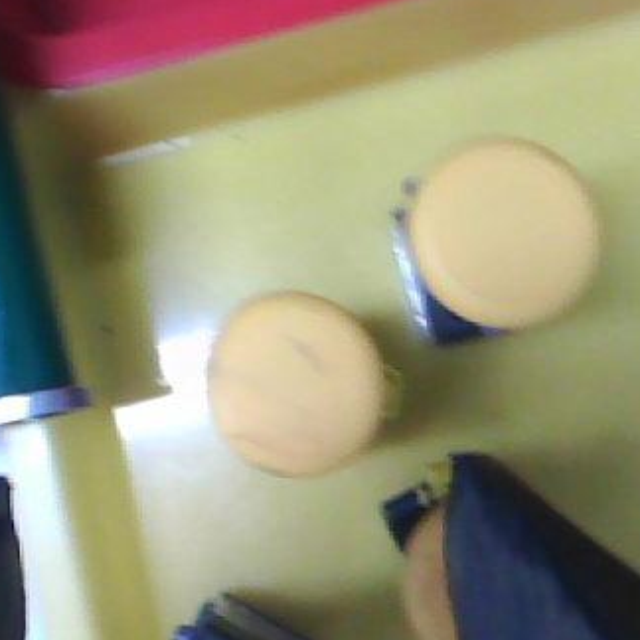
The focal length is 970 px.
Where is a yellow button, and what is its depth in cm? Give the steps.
Pixel: (502, 218)
Endpoints: (478, 140), (530, 323)
Size in pixels = sqrt((530 - 478)**2 + (323 - 140)**2) = 190 px
True size ~ 3.9 cm
Depth = focal length * true size / size in pixels = 970 * 3.9 / 190 = 19.9 cm
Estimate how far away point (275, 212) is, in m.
0.275
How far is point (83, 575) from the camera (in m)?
0.251
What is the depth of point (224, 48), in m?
0.250
